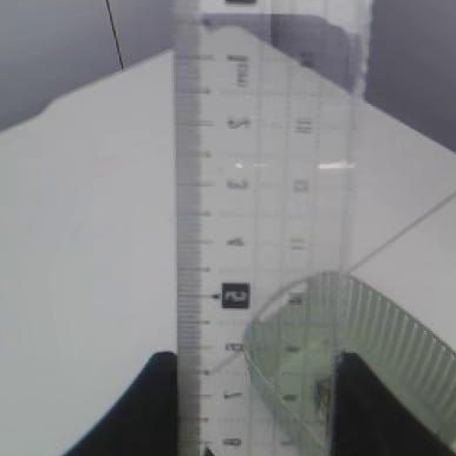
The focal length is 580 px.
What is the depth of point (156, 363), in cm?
11.3
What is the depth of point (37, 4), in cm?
102.6
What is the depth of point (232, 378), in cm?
11.4
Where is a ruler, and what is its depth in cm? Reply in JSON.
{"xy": [269, 73], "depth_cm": 10.1}
